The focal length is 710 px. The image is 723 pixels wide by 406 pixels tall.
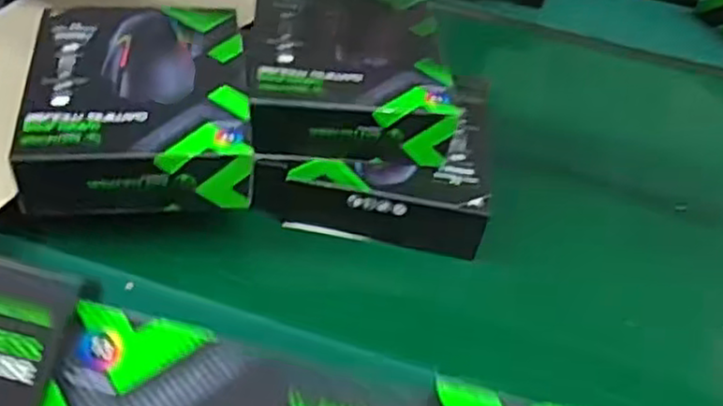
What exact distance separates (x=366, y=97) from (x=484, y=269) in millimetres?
666

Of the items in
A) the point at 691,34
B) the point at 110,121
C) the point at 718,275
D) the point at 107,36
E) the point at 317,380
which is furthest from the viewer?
the point at 718,275

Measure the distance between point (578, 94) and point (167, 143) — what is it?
0.725 meters

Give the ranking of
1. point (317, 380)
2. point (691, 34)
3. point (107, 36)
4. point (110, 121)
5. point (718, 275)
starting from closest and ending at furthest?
point (317, 380), point (110, 121), point (107, 36), point (691, 34), point (718, 275)

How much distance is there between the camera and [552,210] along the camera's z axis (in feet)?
3.620

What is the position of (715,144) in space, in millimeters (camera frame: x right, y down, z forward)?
(454, -75, 956)

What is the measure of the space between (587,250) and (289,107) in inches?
27.42

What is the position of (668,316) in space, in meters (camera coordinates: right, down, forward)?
(0.431, 0.161, 1.039)

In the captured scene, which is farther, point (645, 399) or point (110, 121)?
point (645, 399)

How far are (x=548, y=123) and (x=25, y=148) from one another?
799 millimetres

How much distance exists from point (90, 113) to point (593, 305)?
83.3 cm

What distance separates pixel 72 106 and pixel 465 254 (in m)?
0.317

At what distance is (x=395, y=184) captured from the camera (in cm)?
53.8

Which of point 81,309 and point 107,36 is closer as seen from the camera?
point 81,309

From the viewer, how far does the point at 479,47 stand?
41.97 inches

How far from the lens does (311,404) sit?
0.947ft

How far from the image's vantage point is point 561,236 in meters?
1.100

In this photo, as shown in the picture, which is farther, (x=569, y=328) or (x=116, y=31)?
(x=569, y=328)

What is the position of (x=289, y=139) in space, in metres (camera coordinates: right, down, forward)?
(-0.055, -0.048, 0.534)

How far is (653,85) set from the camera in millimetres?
982

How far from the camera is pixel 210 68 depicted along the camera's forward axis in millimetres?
528

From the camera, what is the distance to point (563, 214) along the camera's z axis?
3.590ft

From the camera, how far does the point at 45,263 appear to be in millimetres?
489
